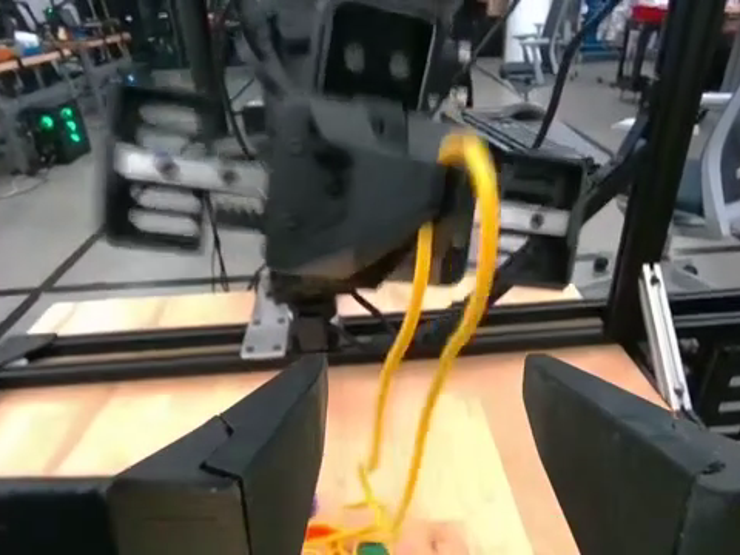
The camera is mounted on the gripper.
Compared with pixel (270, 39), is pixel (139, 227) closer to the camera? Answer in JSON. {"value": true}
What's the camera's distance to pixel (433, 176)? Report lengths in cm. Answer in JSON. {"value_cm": 13}
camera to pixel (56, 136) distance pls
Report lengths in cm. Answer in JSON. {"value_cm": 424}
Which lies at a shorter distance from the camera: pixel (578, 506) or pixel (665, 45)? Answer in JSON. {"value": "pixel (578, 506)"}
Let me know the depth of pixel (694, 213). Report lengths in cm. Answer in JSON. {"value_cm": 166}
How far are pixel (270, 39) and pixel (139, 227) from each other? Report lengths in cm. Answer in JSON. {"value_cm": 13}
